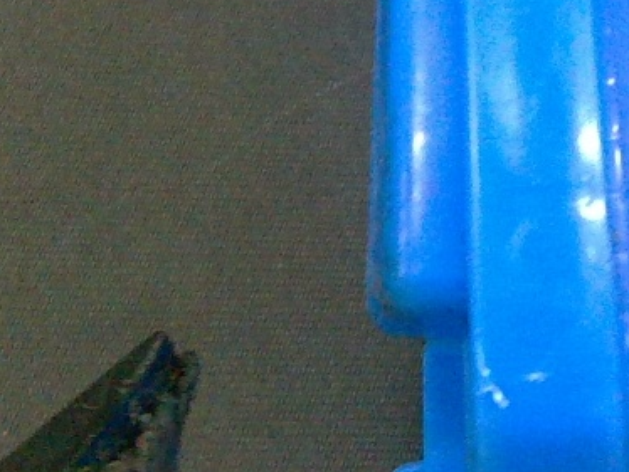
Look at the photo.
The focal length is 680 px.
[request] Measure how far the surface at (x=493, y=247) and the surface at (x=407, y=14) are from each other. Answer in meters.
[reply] About 0.027 m
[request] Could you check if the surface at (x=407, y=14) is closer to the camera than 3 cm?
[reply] No
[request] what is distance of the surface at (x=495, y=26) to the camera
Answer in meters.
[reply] About 0.068 m
